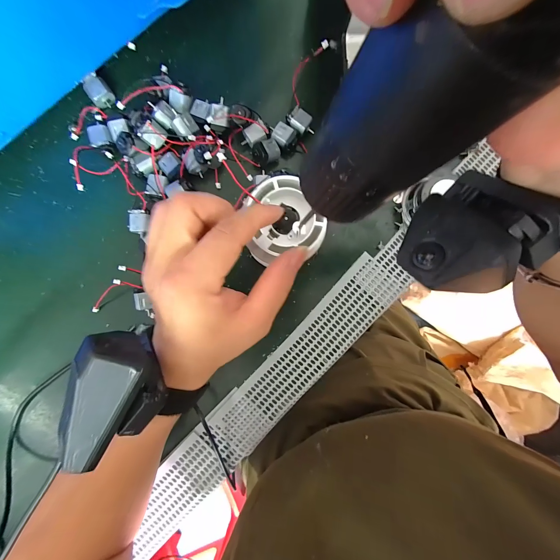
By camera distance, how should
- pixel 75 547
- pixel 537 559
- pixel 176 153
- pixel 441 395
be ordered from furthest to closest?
pixel 441 395 > pixel 176 153 > pixel 75 547 > pixel 537 559

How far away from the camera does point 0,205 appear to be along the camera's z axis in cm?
24.5

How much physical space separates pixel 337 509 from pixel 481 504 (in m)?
0.08

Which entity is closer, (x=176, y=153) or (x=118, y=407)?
(x=118, y=407)

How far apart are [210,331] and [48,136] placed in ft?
0.86

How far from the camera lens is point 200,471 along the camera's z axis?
25.5 centimetres

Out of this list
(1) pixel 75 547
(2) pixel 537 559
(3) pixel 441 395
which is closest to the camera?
(2) pixel 537 559

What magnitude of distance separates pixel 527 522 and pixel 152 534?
30.1cm

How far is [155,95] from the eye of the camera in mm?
234

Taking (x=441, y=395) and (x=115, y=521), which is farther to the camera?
(x=441, y=395)

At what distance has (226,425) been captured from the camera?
258 mm

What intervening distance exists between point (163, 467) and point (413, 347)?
0.33 m

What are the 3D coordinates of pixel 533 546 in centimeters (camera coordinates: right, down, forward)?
(11.4, 11.9, 11.8)

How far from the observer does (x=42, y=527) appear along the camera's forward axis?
17.5 cm

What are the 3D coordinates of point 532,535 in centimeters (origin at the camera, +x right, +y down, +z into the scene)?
(11.6, 11.7, 12.1)

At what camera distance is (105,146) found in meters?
0.24

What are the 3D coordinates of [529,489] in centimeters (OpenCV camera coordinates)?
(13.0, 10.9, 13.8)

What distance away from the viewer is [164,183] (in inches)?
9.59

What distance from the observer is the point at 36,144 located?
0.25 metres

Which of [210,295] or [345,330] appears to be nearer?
[210,295]

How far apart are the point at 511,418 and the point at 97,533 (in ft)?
3.36

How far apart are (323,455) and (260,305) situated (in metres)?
0.13

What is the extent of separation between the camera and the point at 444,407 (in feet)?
1.00
